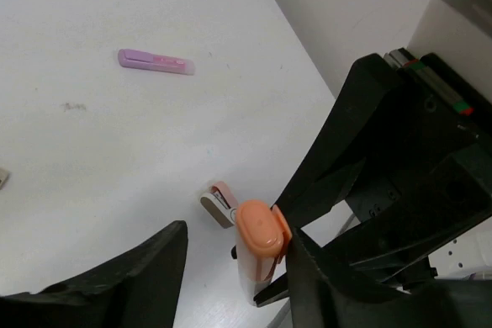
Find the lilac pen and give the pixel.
column 155, row 60
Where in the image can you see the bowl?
not found
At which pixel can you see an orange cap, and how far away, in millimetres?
column 261, row 227, 122 millimeters
